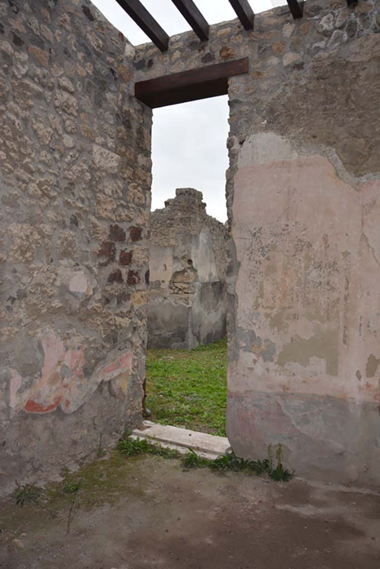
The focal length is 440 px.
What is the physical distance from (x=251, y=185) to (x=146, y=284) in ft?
4.05

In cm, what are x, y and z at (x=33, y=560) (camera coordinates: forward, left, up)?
(193, 69, -122)

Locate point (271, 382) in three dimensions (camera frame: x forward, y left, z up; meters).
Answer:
(2.86, -0.54, -0.65)

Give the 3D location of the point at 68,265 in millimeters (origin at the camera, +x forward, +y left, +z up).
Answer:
(2793, 778, 123)

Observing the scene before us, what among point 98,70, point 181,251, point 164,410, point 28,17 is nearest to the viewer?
point 28,17

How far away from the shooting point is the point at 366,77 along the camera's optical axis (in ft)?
8.77

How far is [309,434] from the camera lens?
2.76 metres

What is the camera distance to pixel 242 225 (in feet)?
9.73

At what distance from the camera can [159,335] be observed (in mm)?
8000

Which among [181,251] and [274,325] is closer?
[274,325]

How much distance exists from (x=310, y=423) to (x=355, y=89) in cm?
210

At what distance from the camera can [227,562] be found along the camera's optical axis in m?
1.96

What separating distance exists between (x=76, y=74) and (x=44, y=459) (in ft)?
7.98

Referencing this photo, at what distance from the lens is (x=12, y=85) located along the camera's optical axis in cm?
236

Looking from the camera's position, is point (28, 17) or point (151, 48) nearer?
point (28, 17)

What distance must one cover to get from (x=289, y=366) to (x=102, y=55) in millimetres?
2485

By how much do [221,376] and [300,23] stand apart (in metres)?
4.18

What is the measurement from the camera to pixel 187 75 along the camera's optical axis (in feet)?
10.3

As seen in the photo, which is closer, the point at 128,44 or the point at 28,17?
the point at 28,17

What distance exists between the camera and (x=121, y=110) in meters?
3.23

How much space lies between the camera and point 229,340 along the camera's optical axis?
2.99 meters

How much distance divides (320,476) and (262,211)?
174 centimetres

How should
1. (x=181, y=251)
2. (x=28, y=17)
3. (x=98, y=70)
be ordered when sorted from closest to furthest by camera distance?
(x=28, y=17)
(x=98, y=70)
(x=181, y=251)
